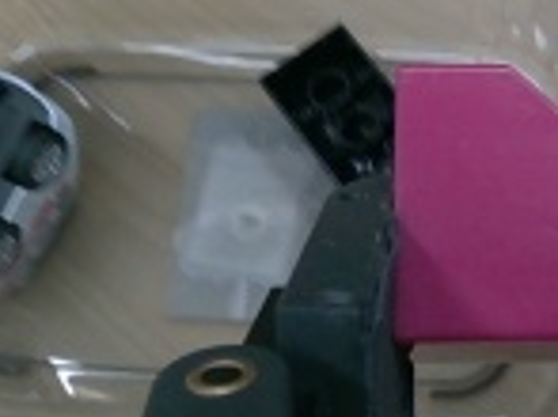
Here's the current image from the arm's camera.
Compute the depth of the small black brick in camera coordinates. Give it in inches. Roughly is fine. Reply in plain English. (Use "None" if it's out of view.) I'd say 10 inches.
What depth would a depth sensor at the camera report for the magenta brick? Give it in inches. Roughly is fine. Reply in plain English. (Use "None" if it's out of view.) The magenta brick sits about 3 inches away.
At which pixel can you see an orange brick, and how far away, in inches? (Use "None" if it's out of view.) None
